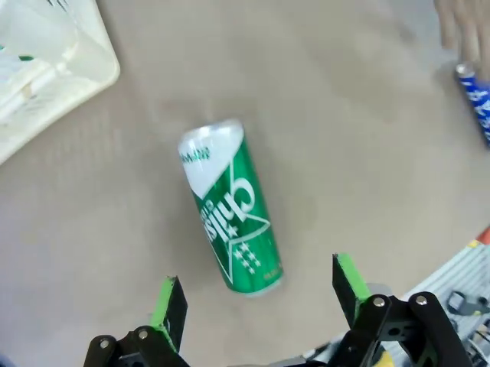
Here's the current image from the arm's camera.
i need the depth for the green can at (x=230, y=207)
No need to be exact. Its depth is about 8 in.
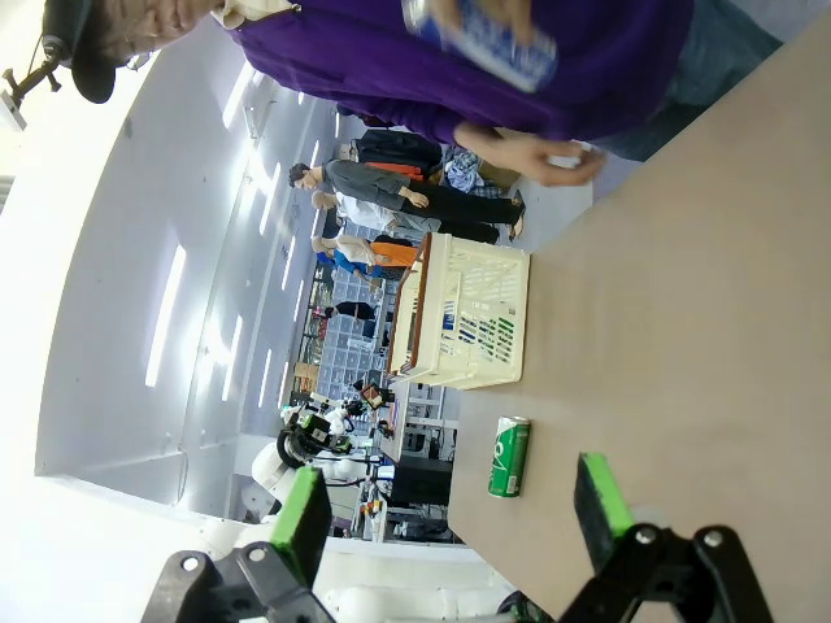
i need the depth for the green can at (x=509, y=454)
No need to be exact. Its depth is about 29 in.
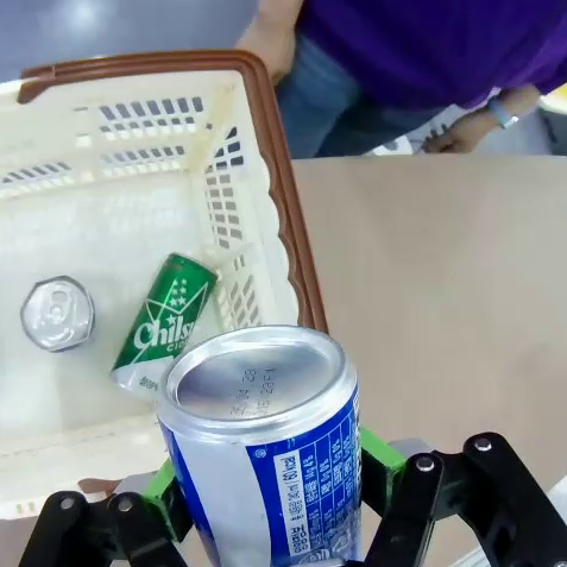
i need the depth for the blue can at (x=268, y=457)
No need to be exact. Its depth is about 3 in.
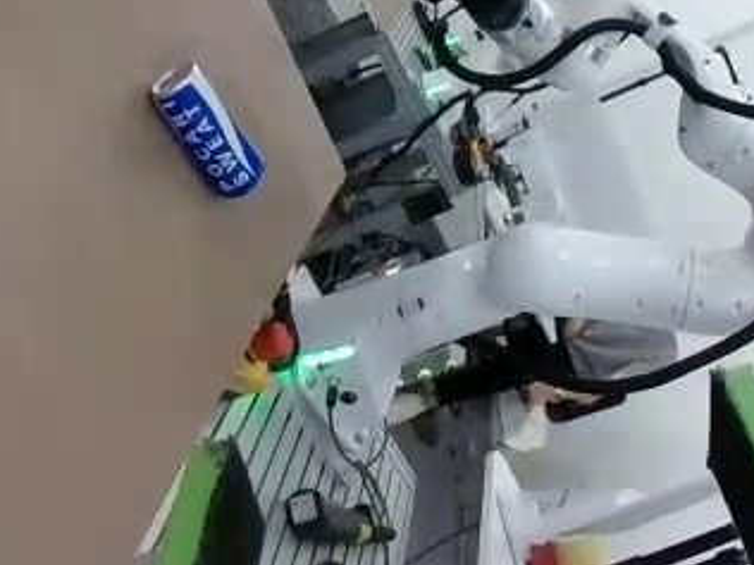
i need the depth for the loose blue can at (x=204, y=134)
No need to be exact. Its depth is about 31 in.
